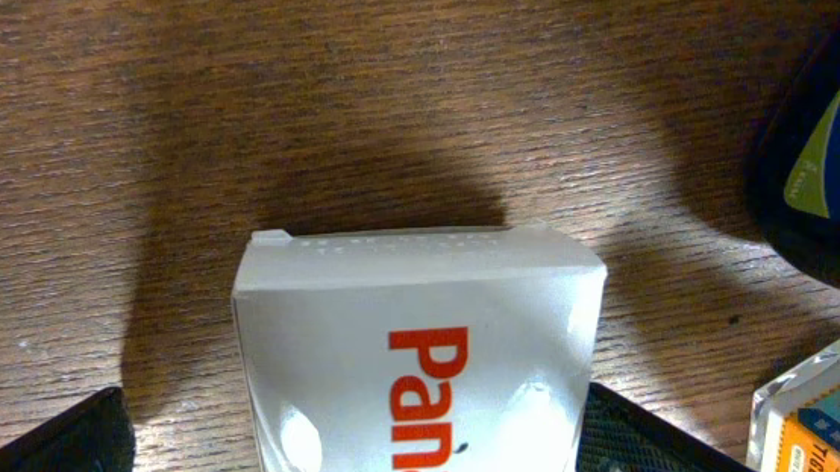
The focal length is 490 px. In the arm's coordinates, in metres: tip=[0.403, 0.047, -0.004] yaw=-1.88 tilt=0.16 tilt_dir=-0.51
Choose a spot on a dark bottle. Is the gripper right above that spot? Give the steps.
Dark bottle: at (795, 163)
Going straight down, the gripper lands at: (351, 411)
Error right in the picture ≈ 0.071 m
Error up in the picture ≈ 0.049 m
Picture right, in the arm's axes = (cos(yaw), sin(yaw)) = (cos(-1.88), sin(-1.88)) = (-0.304, -0.953)
Picture up, in the arm's axes = (-sin(yaw), cos(yaw)) = (0.953, -0.304)
Move = error right × picture right + error up × picture up = 0.071 × (-0.304, -0.953) + 0.049 × (0.953, -0.304) = (0.025, -0.083) m
Target = tip + move = (0.403, 0.047) + (0.025, -0.083) = (0.428, -0.036) m
Distance to move = √(0.025² + (-0.083)²) = 0.087 m
Lined up (within 0.02 m)? 0.087 ≥ 0.02, so no
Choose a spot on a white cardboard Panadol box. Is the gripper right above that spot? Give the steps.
White cardboard Panadol box: at (417, 333)
Going straight down, the gripper lands at: (351, 411)
Error right in the picture ≈ 0.007 m
Error up in the picture ≈ 0.030 m
Picture right, in the arm's axes = (cos(yaw), sin(yaw)) = (cos(-1.88), sin(-1.88)) = (-0.304, -0.953)
Picture up, in the arm's axes = (-sin(yaw), cos(yaw)) = (0.953, -0.304)
Move = error right × picture right + error up × picture up = 0.007 × (-0.304, -0.953) + 0.030 × (0.953, -0.304) = (0.026, -0.016) m
Target = tip + move = (0.403, 0.047) + (0.026, -0.016) = (0.429, 0.031) m
Distance to move = √(0.026² + (-0.016)²) = 0.031 m
Lined up (within 0.02 m)? 0.031 ≥ 0.02, so no
